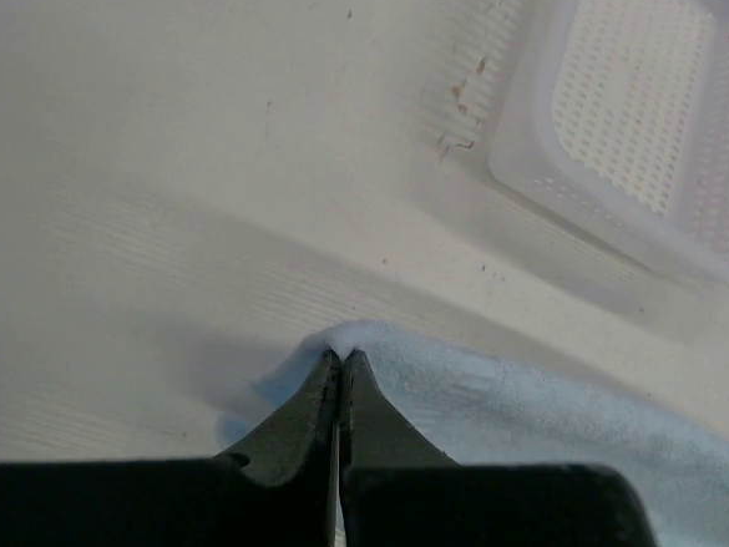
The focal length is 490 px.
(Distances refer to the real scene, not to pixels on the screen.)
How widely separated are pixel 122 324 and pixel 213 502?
0.862ft

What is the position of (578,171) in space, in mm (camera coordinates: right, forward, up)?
(114, 254, 54)

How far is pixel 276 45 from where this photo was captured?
310 millimetres

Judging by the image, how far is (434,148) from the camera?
34.3cm

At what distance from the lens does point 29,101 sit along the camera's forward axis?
259 millimetres

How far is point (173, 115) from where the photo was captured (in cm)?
28.4

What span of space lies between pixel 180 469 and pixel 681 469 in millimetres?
378

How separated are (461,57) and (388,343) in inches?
10.24

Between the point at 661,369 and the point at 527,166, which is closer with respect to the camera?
the point at 527,166

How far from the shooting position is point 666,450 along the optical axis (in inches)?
11.89

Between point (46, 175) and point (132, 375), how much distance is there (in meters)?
0.12

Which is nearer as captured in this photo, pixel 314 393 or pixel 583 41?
pixel 314 393

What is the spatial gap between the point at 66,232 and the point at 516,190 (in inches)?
11.23

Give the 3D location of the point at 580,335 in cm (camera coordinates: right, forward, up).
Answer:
(16.8, 37.3, -4.8)

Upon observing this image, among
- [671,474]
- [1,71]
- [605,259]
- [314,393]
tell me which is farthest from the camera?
[605,259]

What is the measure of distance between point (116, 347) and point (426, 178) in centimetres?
22.0

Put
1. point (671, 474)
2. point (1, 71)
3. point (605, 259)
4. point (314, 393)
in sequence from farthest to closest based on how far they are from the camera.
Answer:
point (605, 259) > point (671, 474) > point (1, 71) > point (314, 393)

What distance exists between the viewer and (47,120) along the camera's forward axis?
262mm

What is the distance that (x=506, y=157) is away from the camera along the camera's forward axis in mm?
313

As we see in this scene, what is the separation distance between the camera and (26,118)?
25.8cm

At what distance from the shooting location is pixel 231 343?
283 mm

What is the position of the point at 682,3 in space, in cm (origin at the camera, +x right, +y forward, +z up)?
(29.9, 44.7, 25.4)

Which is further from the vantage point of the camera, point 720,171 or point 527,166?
point 720,171
